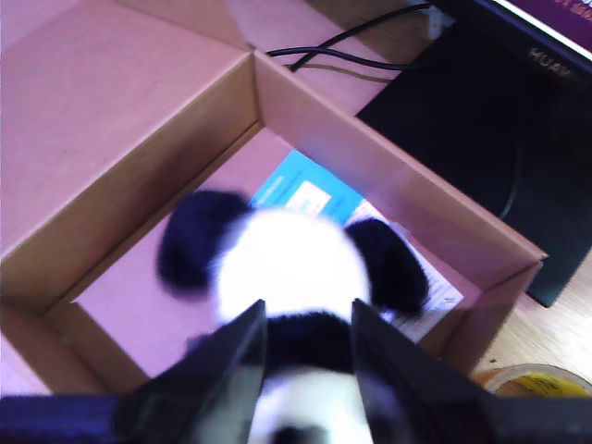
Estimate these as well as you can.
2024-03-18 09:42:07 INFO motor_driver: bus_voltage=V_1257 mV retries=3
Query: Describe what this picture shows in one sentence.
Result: A blurry black-and-white plush toy is seen at an open cardboard box, with dark gripper fingers in the foreground and cables and a black device nearby.
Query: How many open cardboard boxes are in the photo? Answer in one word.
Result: One
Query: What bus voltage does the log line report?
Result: V_1257 mV
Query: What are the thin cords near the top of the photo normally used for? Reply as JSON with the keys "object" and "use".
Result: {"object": "cable", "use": "carrying power or data between devices"}
Query: For the point at (x=346, y=81) and the box @ (x=370, y=199), whose distance to the camera is larger?
Result: the point at (x=346, y=81)
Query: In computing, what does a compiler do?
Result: It translates source code into a lower-level form, such as machine code.
